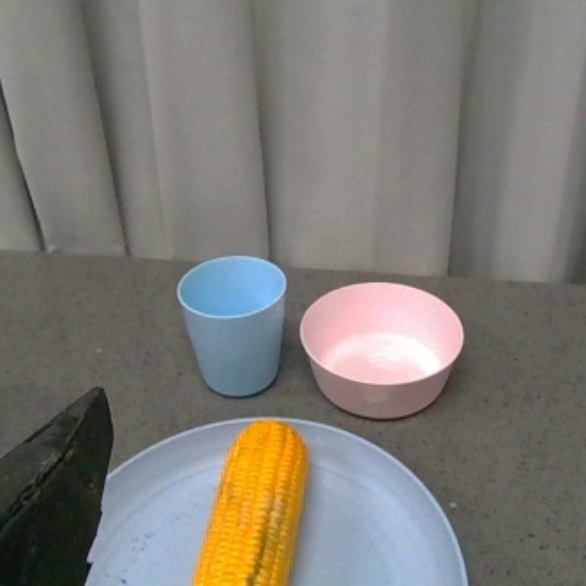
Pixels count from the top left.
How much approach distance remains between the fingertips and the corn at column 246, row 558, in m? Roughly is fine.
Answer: 0.15
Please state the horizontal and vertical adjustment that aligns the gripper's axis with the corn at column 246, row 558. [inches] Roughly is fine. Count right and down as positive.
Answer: (-2, 9)
